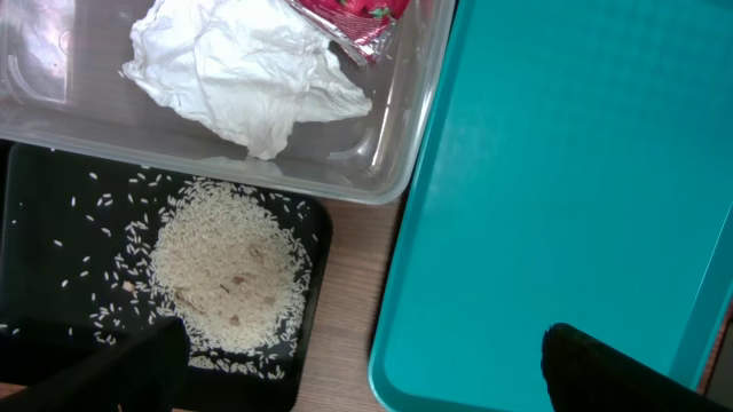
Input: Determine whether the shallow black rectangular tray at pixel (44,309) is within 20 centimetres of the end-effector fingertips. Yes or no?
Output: No.
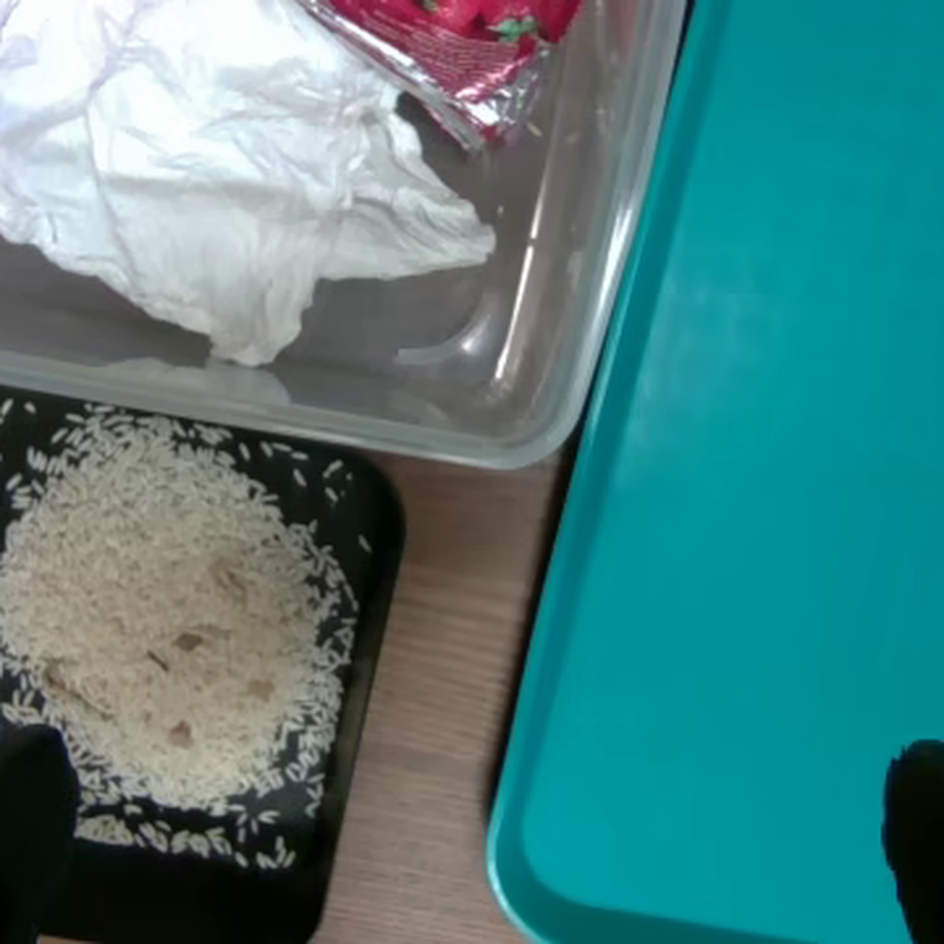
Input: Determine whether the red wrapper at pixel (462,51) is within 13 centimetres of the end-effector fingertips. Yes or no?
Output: No.
